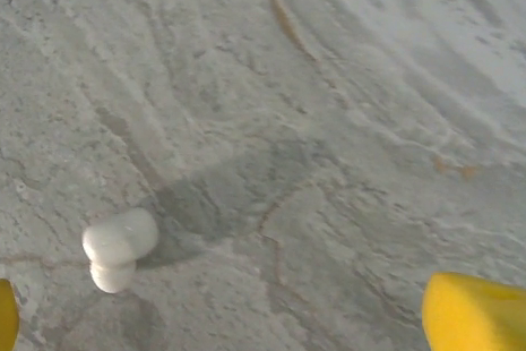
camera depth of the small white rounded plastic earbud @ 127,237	123 mm
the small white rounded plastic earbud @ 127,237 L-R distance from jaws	25 mm to the left
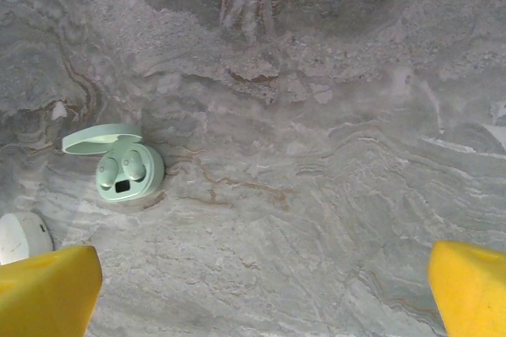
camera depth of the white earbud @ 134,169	239 mm
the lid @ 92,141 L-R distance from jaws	118 mm to the left
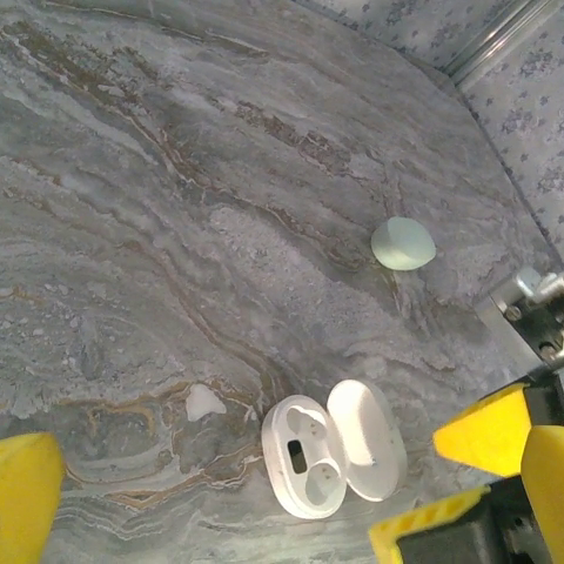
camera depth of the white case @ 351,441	248 mm
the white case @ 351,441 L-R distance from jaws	34 mm to the right
